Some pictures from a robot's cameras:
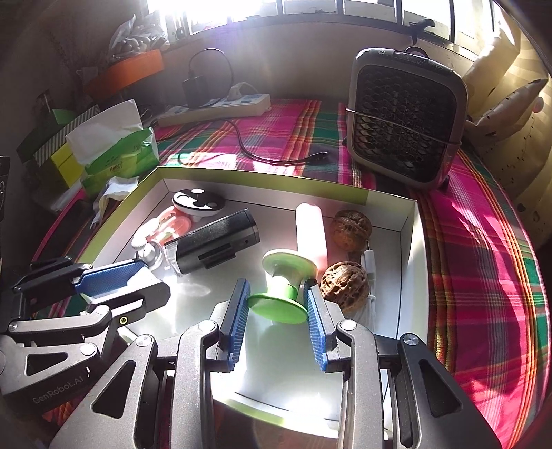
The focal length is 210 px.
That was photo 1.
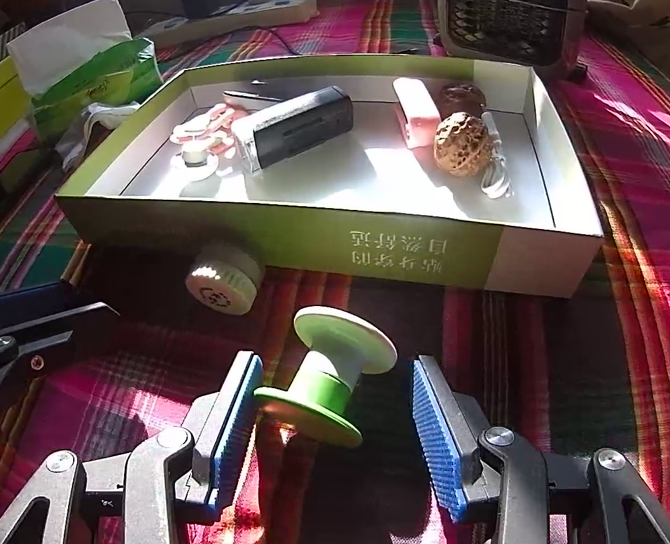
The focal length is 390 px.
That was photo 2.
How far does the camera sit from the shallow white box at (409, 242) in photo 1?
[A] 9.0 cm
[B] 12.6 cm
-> B
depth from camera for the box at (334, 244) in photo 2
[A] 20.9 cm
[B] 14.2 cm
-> B
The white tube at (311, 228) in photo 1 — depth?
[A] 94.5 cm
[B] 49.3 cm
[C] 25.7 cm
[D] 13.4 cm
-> D
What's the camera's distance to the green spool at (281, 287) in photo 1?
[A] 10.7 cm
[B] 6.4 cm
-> A
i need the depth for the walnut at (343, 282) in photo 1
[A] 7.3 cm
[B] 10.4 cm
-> B
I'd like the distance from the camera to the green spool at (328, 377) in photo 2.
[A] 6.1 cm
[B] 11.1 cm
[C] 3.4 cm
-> B
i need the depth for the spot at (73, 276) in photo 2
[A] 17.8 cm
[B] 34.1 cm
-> A
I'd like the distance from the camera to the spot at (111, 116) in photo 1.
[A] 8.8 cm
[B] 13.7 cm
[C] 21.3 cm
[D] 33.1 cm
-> C
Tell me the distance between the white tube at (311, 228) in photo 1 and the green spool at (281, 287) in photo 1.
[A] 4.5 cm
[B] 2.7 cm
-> A
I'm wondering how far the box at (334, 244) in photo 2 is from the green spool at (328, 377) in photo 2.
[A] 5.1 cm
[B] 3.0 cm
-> A
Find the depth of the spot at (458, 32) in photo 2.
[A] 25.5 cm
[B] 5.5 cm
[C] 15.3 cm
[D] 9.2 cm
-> A
